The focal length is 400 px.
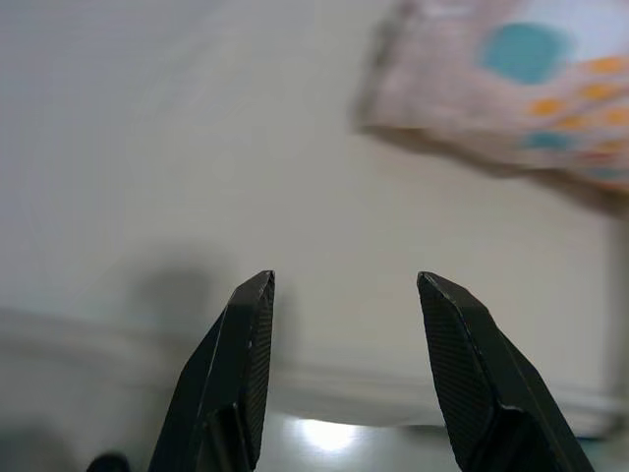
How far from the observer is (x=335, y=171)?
0.343 meters

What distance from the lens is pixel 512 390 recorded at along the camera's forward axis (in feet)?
0.225

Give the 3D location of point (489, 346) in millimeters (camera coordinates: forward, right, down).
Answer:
(77, 34, 23)

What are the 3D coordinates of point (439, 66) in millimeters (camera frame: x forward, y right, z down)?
(296, 93, -124)

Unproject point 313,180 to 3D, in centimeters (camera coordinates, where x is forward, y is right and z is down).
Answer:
(33.9, -0.2, -4.3)

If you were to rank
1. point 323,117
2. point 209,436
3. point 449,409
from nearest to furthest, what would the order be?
1. point 209,436
2. point 449,409
3. point 323,117

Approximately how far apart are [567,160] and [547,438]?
29.2 cm

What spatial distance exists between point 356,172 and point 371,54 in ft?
0.457

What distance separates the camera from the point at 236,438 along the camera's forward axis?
0.231ft

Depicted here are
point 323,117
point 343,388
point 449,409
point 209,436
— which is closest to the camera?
point 209,436

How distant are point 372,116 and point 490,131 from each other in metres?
0.111

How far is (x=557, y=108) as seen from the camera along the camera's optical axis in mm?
270

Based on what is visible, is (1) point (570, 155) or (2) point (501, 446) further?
(1) point (570, 155)

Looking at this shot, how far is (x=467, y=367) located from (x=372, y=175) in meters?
0.277

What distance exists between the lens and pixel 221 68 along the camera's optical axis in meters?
0.380

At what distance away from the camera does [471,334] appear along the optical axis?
79mm

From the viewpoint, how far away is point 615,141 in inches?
10.71

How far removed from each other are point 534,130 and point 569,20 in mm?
75

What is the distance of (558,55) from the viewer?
267mm

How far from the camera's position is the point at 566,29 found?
0.268 metres

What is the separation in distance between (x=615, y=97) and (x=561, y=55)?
45 mm

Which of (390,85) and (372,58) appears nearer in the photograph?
(390,85)
